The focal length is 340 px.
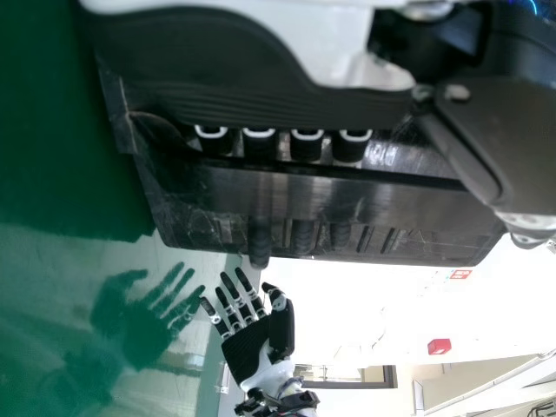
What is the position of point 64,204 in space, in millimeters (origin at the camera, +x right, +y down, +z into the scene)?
(-97, 3, 130)

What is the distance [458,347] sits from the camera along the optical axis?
43.29 inches

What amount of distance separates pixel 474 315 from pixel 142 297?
3.636ft

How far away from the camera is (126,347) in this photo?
19.7cm

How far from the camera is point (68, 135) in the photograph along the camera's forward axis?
0.418ft

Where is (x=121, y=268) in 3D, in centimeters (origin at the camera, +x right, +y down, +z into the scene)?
(-10.0, 4.4, 19.0)

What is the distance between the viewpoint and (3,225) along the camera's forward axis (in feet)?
0.306

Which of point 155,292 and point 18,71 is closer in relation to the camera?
point 18,71

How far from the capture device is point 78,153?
137 mm

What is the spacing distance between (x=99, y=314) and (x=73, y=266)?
0.132 ft

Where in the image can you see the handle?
(330,198)

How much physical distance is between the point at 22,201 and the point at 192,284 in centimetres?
25.4

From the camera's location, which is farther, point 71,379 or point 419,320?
point 419,320

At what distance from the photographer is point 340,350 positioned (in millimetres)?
1148

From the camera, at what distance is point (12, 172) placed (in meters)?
0.096

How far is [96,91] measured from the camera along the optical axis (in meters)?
0.144

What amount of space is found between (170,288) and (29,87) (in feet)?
0.709

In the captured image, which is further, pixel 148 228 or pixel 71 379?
pixel 148 228
